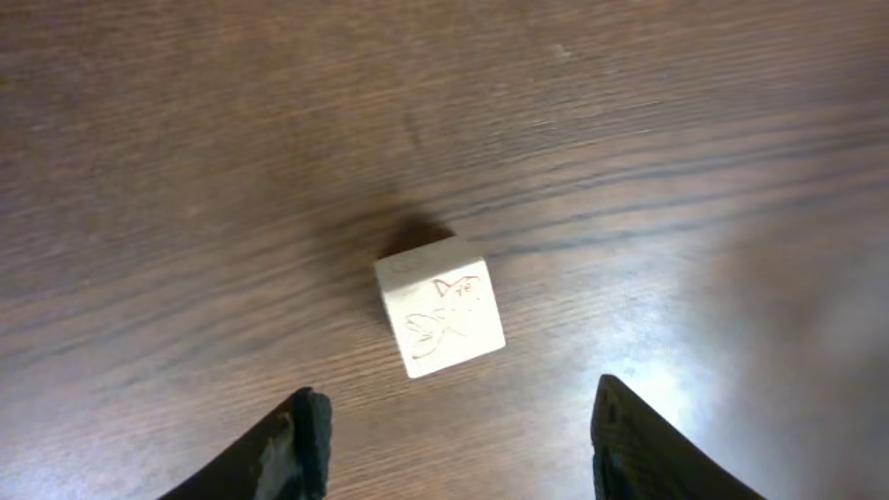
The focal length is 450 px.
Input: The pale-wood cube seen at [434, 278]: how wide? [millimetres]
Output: 30mm
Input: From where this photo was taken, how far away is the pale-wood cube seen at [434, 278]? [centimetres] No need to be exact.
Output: 13cm
